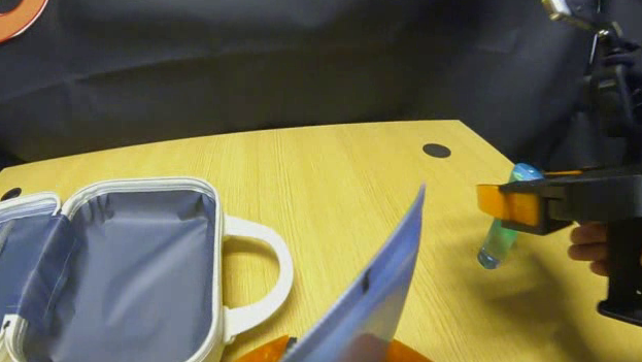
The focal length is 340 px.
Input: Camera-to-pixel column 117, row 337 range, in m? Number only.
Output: 0.251
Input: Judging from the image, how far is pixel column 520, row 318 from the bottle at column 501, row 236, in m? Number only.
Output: 0.108
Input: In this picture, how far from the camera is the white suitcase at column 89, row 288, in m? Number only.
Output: 0.296
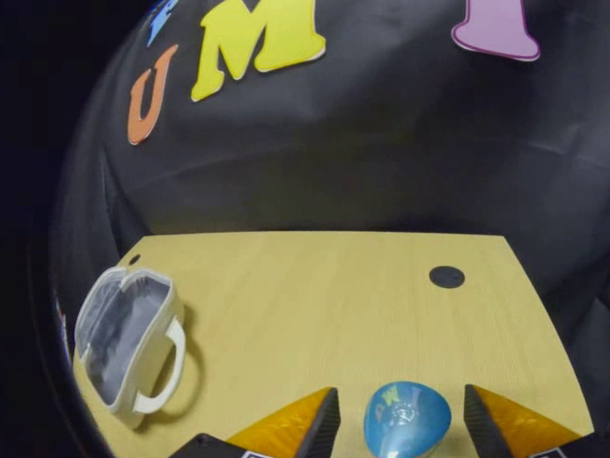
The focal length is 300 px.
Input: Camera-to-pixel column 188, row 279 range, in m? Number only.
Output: 0.505
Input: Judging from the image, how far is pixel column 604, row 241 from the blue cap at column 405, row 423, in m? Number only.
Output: 0.668
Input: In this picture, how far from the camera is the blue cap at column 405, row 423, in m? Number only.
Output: 0.096
